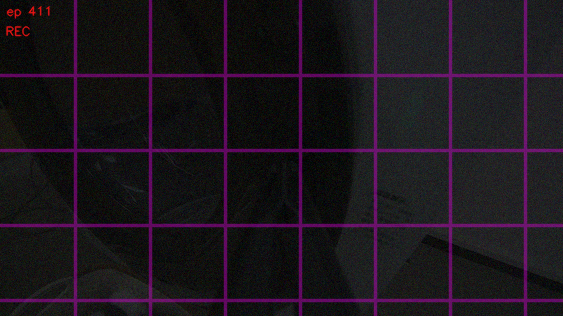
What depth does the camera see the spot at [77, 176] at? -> approx. 30.9 cm
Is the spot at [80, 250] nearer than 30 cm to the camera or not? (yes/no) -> no
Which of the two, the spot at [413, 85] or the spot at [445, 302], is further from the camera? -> the spot at [445, 302]
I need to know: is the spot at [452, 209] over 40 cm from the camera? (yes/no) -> yes
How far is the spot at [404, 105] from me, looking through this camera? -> approx. 11.1 cm
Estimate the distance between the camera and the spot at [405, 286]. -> approx. 61.6 cm
